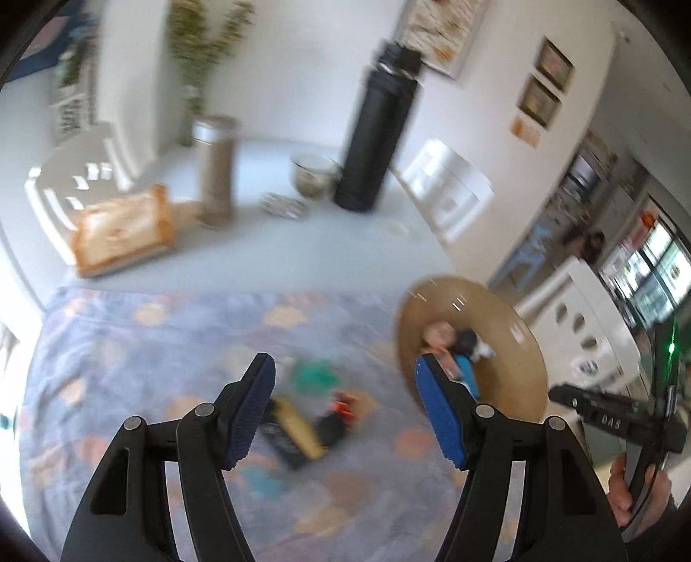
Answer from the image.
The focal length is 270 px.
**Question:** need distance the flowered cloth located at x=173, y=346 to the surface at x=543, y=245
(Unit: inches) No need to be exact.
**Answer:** 93 in

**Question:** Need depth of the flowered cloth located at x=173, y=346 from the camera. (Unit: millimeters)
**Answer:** 275 mm

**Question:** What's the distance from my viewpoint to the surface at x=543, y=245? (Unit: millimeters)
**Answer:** 1686 mm

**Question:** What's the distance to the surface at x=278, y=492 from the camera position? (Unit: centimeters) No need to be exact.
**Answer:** 20 cm

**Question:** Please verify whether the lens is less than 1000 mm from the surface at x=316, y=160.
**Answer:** yes

